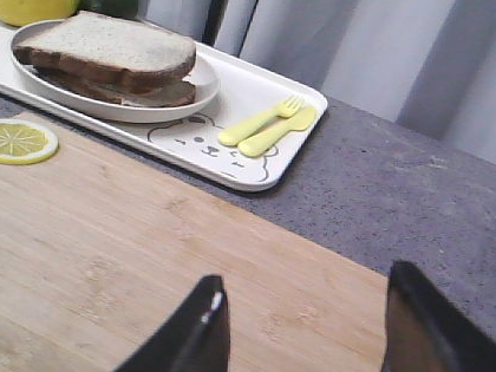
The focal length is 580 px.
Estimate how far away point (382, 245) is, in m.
0.487
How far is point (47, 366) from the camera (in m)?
0.281
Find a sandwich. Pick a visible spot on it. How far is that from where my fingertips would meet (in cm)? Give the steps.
Where the fingertips would meet: at (316, 312), depth: about 11.7 cm
Sandwich: at (100, 57), depth: about 51.4 cm
Forward = object depth - fingertip depth = 51.4 - 11.7 = 39.7 cm
Right of the fingertips: about -17.9 cm
Down from the fingertips: about -11.6 cm
Distance = sqrt(forward^2 + right^2 + down^2) = sqrt(39.7^2 + (-17.9)^2 + (-11.6)^2) = 45.1 cm
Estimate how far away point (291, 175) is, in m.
0.542
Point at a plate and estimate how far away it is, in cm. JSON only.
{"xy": [203, 77], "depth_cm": 63.4}
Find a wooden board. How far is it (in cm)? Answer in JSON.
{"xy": [62, 258], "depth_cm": 34.3}
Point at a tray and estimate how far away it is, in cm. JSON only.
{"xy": [184, 143], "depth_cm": 52.7}
